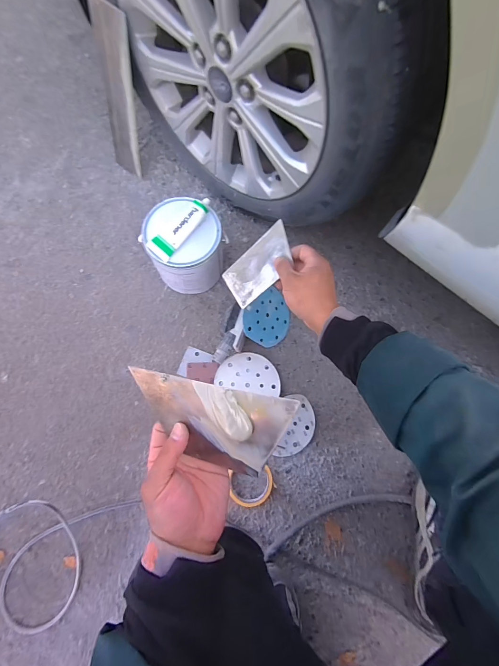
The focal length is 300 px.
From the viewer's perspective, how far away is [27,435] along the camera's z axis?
0.651 meters

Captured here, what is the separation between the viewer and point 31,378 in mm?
669

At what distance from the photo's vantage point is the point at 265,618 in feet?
1.225

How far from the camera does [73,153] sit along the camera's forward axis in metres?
0.800

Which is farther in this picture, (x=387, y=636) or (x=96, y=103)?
(x=96, y=103)

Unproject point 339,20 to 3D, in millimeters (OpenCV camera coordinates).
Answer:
(96, -333, 296)

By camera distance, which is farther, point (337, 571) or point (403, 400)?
point (337, 571)

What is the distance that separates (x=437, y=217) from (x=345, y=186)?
152mm

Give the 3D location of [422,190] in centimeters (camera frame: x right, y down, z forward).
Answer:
(22.0, -18.2, 37.1)

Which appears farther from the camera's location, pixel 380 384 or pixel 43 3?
pixel 43 3

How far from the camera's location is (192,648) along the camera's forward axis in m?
0.278

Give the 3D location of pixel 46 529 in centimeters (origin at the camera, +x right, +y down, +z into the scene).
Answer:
(-40.7, 39.0, 62.2)

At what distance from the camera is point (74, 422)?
2.152ft

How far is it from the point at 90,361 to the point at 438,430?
67.5 centimetres

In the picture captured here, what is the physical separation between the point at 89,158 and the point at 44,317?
1.509ft

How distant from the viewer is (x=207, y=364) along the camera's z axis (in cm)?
69.2

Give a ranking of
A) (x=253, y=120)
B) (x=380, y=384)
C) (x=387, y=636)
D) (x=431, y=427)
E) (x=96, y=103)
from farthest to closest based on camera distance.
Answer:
(x=96, y=103), (x=387, y=636), (x=253, y=120), (x=380, y=384), (x=431, y=427)

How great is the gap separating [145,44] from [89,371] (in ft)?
2.196

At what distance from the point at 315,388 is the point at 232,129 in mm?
578

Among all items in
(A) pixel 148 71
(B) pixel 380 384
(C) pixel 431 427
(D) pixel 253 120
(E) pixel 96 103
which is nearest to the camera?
(C) pixel 431 427

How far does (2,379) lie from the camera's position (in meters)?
0.665

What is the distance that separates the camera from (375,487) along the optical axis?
0.668 m

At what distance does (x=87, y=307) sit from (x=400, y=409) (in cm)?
69.2
